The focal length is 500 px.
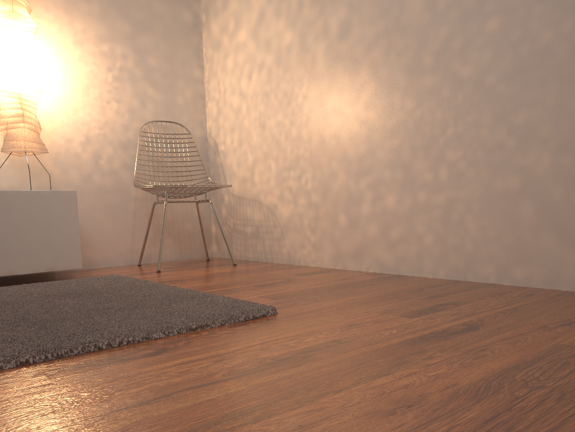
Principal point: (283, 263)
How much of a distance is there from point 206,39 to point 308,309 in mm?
2480

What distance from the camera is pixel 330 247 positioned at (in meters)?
2.58

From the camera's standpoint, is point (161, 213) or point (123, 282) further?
point (161, 213)

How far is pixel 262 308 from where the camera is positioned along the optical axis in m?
1.47

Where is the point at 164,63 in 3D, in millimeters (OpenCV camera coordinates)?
(-764, -1285, 3184)

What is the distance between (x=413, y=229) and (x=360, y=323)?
38.4 inches

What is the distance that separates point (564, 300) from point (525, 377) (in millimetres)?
813

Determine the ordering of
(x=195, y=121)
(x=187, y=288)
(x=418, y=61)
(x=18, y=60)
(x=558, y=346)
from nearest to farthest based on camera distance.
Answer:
(x=558, y=346)
(x=187, y=288)
(x=418, y=61)
(x=18, y=60)
(x=195, y=121)

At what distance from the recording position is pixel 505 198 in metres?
1.84

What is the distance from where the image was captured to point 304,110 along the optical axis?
2.63 m

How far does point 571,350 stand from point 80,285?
181 centimetres

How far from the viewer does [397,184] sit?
2.21 metres

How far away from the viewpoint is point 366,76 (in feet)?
7.51

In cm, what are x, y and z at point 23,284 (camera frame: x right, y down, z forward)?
(-115, 9, 219)

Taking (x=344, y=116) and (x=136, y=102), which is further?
(x=136, y=102)

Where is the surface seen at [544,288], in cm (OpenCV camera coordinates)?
(92, 9, 175)

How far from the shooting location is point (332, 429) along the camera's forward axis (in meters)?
0.69

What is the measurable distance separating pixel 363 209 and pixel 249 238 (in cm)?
98

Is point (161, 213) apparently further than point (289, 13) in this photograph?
Yes

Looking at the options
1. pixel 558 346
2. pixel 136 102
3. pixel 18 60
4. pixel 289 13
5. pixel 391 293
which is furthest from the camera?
pixel 136 102

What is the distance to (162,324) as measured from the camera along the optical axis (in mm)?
1297

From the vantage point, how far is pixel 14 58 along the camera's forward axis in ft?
7.82

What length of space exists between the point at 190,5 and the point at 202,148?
0.93 metres
